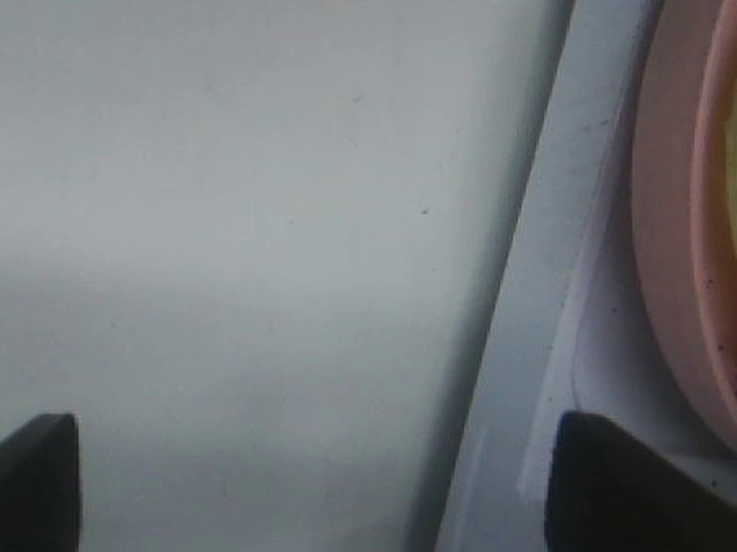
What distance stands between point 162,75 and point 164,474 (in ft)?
0.37

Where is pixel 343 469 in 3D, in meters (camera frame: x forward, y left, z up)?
(0.266, 0.008, -0.063)

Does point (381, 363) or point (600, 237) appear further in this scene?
point (381, 363)

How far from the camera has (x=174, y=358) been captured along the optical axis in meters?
0.23

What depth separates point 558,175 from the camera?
0.775 ft

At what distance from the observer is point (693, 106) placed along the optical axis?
19.9 centimetres

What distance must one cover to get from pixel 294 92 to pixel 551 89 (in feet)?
0.25

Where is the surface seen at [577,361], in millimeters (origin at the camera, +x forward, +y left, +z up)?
(239, -60, -24)

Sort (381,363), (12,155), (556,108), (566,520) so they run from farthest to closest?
(381,363) > (556,108) > (12,155) > (566,520)

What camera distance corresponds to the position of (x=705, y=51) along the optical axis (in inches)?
7.81

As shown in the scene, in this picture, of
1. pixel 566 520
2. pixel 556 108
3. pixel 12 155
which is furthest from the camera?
pixel 556 108

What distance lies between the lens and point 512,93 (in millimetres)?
265

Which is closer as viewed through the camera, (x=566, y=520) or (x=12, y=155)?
(x=566, y=520)

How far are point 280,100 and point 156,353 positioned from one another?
0.08 metres

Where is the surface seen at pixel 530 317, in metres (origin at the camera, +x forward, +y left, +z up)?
(0.234, -0.045, -0.012)

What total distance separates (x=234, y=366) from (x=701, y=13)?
154mm

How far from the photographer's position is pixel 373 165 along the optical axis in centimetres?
24.8

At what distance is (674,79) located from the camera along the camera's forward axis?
0.677 ft

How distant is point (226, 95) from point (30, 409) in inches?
3.92

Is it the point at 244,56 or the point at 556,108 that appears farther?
the point at 556,108

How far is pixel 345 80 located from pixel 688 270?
0.11m

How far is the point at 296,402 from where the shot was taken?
0.25 meters

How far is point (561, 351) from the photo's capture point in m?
0.23
